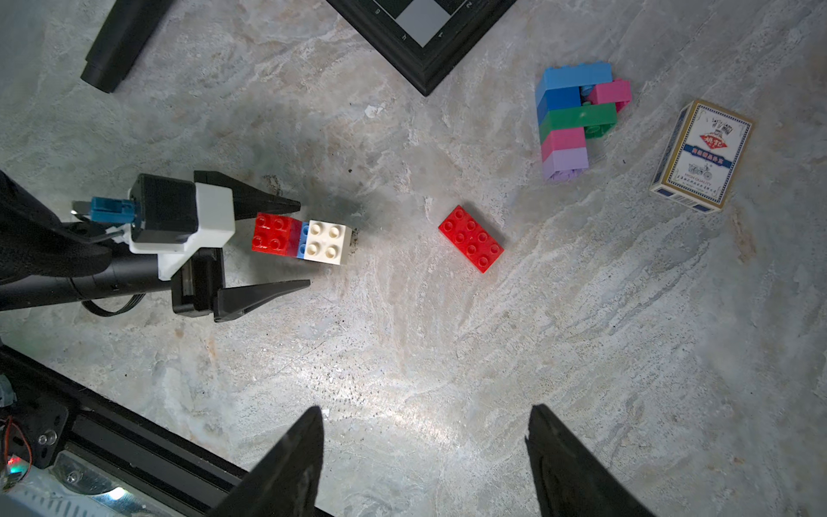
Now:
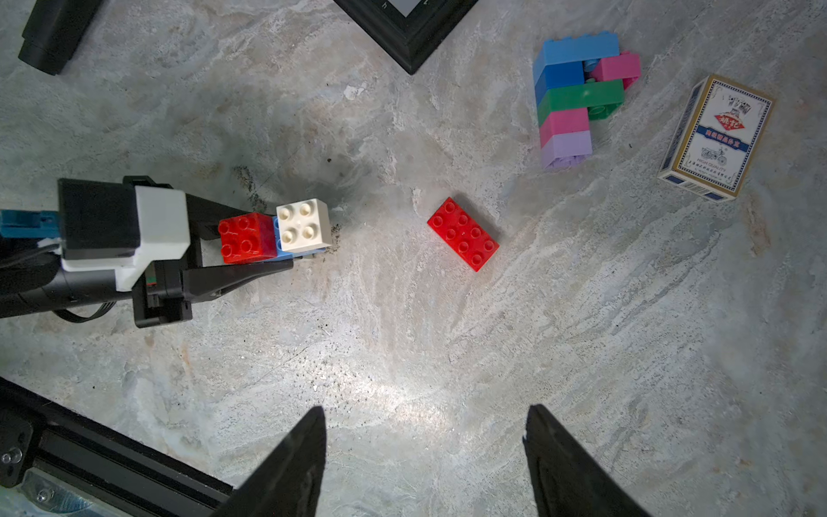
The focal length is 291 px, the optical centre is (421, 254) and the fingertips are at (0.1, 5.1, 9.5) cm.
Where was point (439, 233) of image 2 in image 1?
[449, 237]
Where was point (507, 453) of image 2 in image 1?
[511, 446]
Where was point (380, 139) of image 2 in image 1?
[396, 153]
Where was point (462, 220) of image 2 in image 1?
[471, 226]
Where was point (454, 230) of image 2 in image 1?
[462, 235]
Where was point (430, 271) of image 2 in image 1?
[439, 273]
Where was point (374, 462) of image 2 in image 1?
[384, 452]
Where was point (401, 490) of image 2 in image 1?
[409, 480]
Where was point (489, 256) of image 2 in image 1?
[494, 259]
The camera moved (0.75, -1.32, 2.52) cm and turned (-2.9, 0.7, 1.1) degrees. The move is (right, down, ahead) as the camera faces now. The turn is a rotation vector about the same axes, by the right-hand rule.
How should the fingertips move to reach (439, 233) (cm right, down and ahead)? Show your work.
Same point in image 1: (449, 237)
Lens distortion: small
With the camera's turn undone = (449, 237) rotated by (2.9, -0.7, -1.1) degrees = (445, 222)
Disparity in y = 222 - 233 = -11 px
Pixels from centre = 222 - 254 = -32 px
Depth = (focal length · move down - pixels from centre · move ahead) / disparity = (291 · (-1.32) - (-32) · 2.52) / (-11) = (-384.12 - (-80.64)) / (-11) = -303.48 / (-11) = 27.6 cm
Right of the camera = (x - centre x) · depth / focal length = (439 - 421) · 27.6 / 291 = 1.7 cm
Down from the camera = (y - centre y) · depth / focal length = (233 - 254) · 27.6 / 291 = -2.0 cm
Offset = (right, down, depth) - fingertips = (1.7, -2.0, 27.6) - (0.1, 5.1, 9.5) = (1.6, -7.1, 18.1) cm
Would the fingertips close on that exact spot? no
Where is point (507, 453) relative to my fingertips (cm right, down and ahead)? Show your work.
Same point in image 1: (511, 446)
Lens distortion: small
With the camera's turn undone = (511, 446) rotated by (2.9, -0.7, -1.1) degrees = (508, 423)
Disparity in y = 423 - 453 = -30 px
Pixels from centre = 423 - 254 = 169 px
Depth = (focal length · move down - pixels from centre · move ahead) / disparity = (291 · (-1.32) - 169 · 2.52) / (-30) = (-384.12 - 425.88) / (-30) = -810 / (-30) = 27.0 cm
Right of the camera ≈ 8.0 cm
Down from the camera ≈ 17.2 cm
Offset = (right, down, depth) - fingertips = (8.0, 17.2, 27.0) - (0.1, 5.1, 9.5) = (7.9, 12.1, 17.5) cm
Would the fingertips close on that exact spot? no
